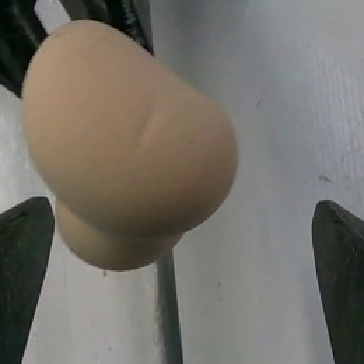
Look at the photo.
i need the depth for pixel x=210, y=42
32.6 centimetres
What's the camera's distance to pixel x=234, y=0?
31.5 centimetres
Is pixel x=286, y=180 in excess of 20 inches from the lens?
no
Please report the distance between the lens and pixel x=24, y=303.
13.4 centimetres
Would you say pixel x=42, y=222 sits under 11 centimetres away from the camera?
no
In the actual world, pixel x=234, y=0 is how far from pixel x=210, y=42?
2.8 centimetres
